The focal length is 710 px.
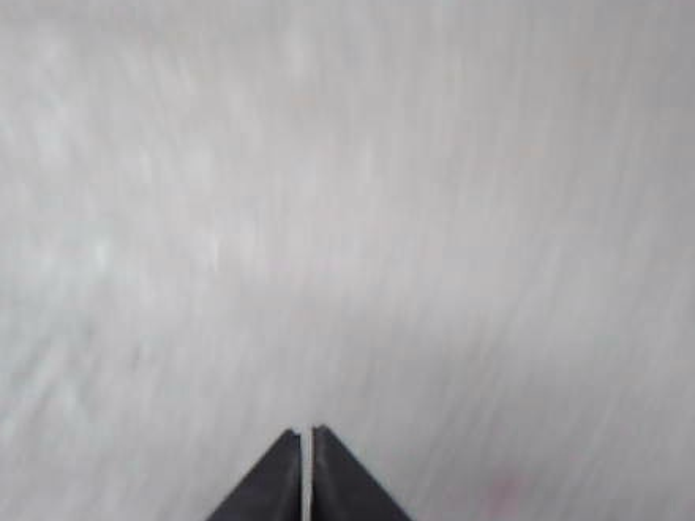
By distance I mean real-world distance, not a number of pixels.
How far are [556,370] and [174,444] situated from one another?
0.16 meters

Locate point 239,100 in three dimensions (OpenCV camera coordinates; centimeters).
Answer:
(-5.7, -8.5, 37.8)

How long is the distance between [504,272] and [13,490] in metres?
0.22

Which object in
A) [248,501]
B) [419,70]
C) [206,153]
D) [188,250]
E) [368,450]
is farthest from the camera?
[419,70]

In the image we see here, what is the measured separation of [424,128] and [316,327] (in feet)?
0.40

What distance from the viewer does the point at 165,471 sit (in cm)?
27.6

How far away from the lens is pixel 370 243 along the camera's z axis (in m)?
0.33

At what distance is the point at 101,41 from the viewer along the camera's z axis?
0.40 metres

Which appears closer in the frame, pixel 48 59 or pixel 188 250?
pixel 188 250

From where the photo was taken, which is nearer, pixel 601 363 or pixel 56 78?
pixel 601 363

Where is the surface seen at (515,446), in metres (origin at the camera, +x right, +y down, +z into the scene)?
(0.065, 0.072, 0.279)

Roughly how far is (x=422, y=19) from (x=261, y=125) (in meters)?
0.11

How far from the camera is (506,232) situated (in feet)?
1.08

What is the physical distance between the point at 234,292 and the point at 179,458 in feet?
0.25

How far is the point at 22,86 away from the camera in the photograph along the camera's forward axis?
38.8 cm

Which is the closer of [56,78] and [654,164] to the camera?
[654,164]

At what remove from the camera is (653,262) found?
320mm

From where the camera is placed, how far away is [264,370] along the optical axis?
0.30 m

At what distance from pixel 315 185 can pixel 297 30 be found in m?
0.11

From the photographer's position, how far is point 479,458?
0.906ft

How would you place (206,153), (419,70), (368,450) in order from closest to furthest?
(368,450) → (206,153) → (419,70)

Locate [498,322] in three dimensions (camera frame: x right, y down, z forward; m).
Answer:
(0.064, 0.026, 0.306)

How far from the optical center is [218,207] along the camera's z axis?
13.45 inches
